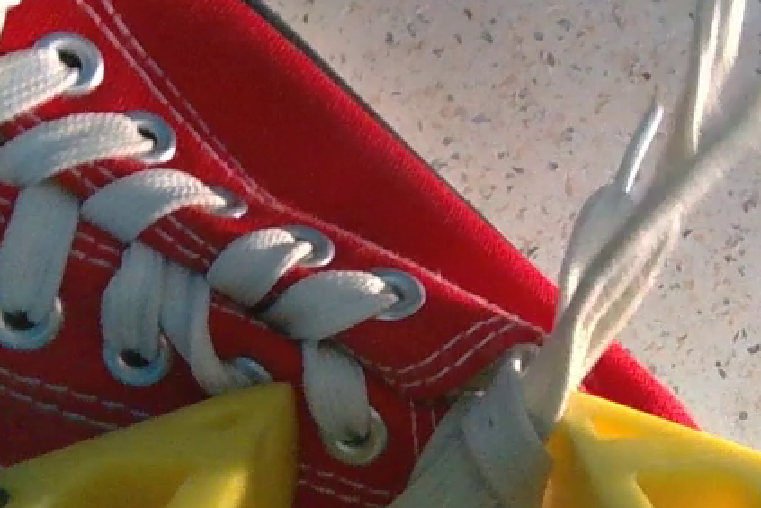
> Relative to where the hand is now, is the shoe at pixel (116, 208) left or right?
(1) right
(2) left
2
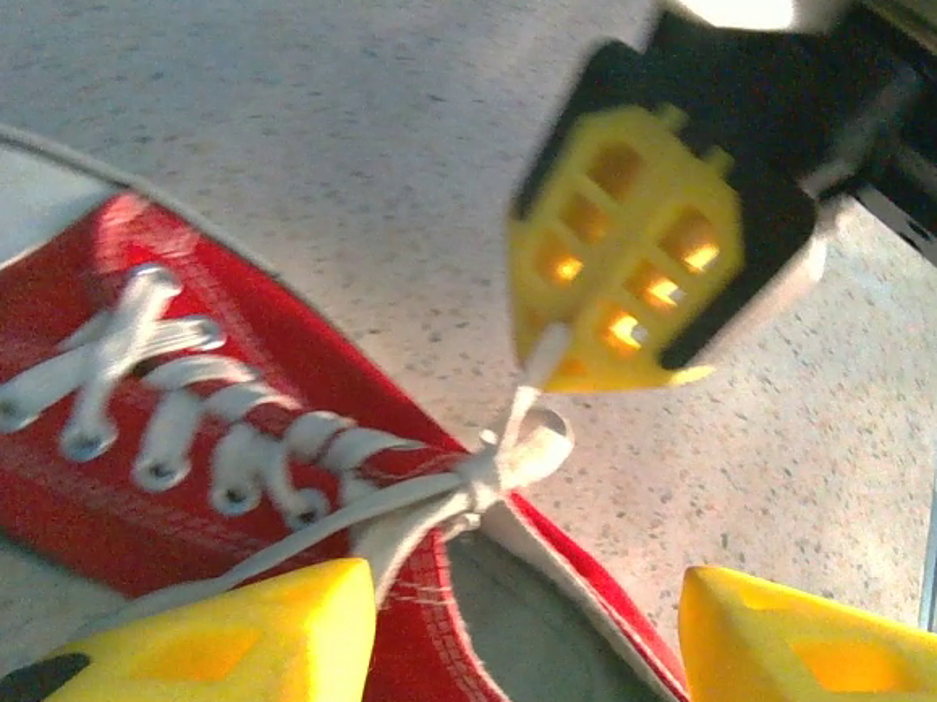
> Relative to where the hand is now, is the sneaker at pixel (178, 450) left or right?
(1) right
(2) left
2
